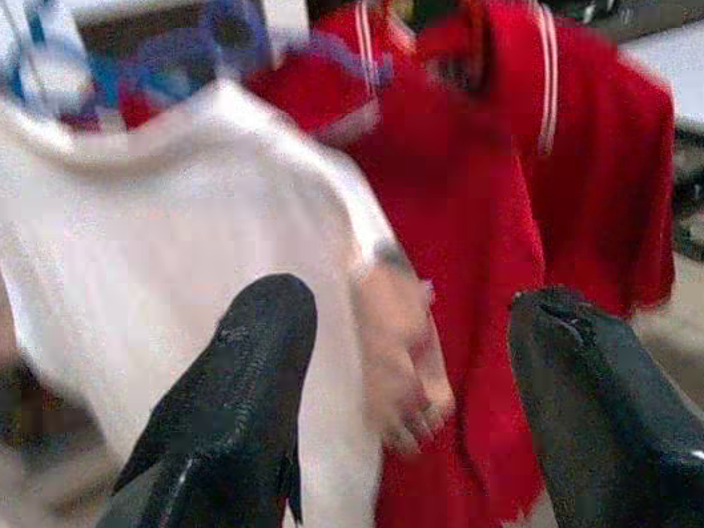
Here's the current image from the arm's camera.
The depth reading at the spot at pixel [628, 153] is 396 millimeters.
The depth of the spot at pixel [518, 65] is 371 millimeters.
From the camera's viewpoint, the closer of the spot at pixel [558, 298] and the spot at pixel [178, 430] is the spot at pixel [178, 430].
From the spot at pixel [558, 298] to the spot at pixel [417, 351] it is 240 millimeters.
